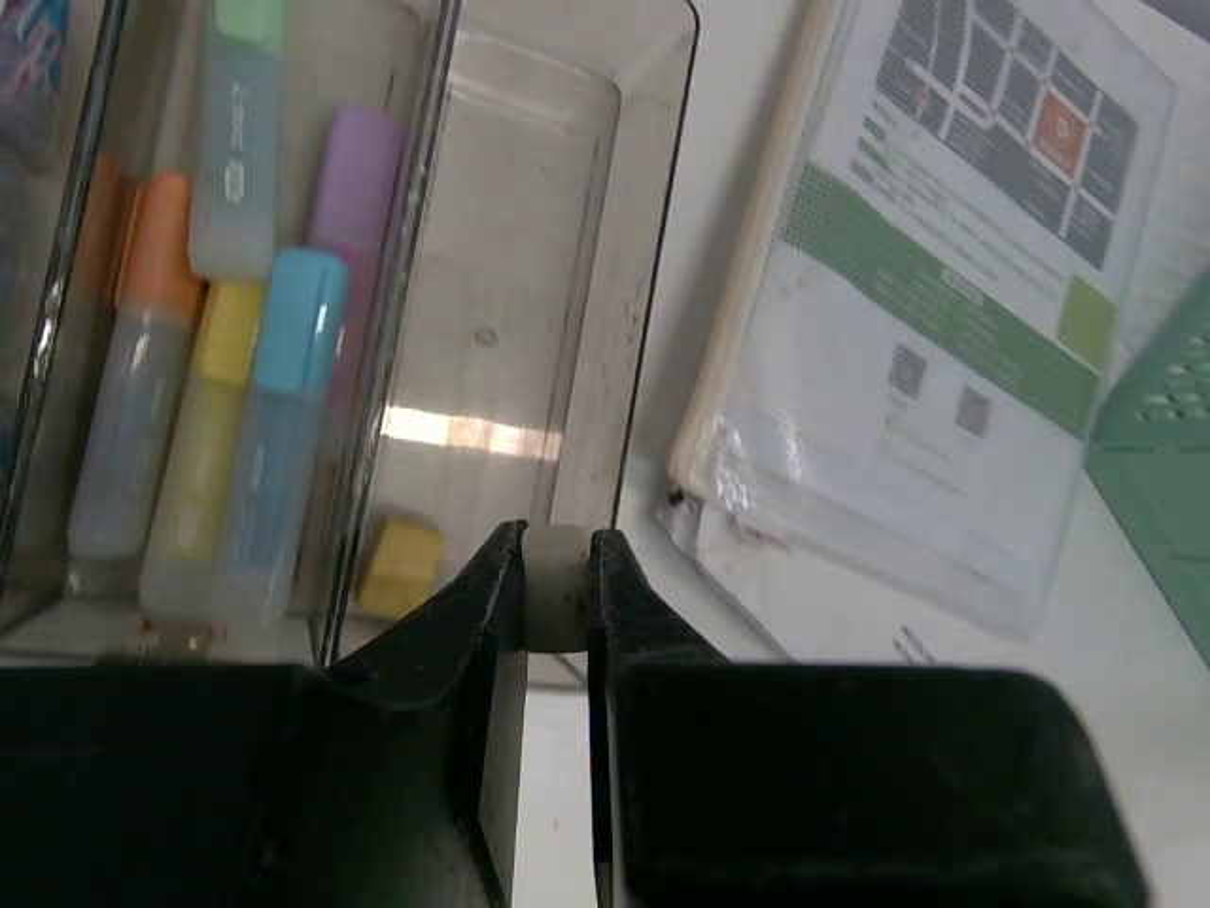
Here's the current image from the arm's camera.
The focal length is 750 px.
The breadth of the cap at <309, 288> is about 22 mm.
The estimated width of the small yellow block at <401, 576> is 22 mm.
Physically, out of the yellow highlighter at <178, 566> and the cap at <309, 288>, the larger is the yellow highlighter.
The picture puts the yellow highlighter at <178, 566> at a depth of 228 mm.
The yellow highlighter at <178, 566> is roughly 19 mm across.
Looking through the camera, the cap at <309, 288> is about 227 mm away.
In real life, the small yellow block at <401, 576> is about 32 mm long.
